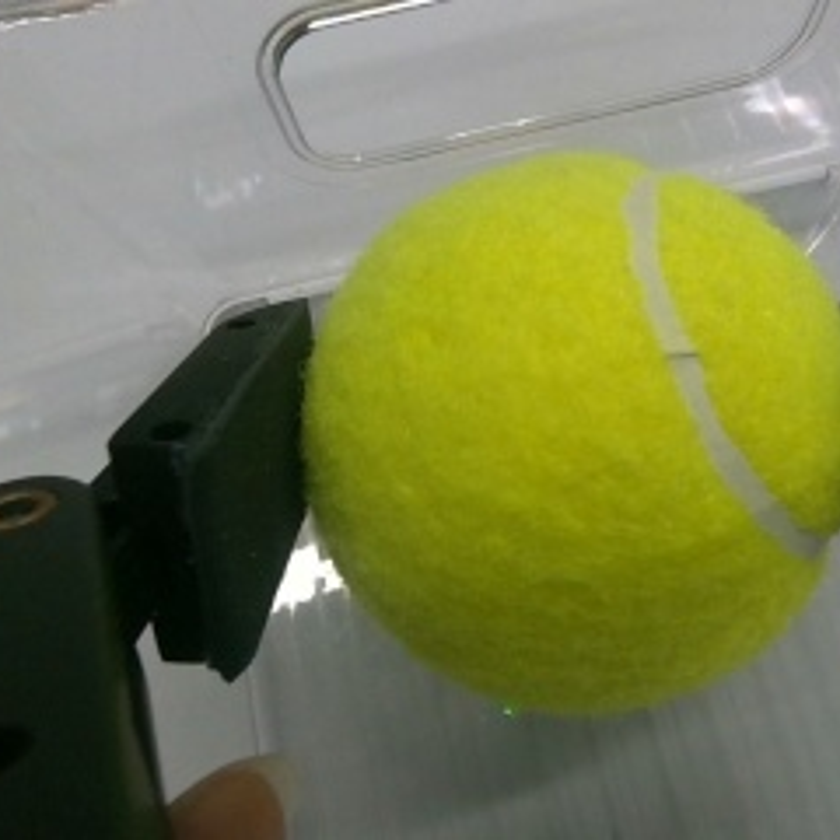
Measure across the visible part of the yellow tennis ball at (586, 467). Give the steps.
Actual span ≈ 5.5 cm
Endpoints: (586, 155), (586, 712)
Apparent span = 712 − 155 = 557 px
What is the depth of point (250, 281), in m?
0.16
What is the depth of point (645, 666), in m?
0.07
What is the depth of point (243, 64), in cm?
18.0
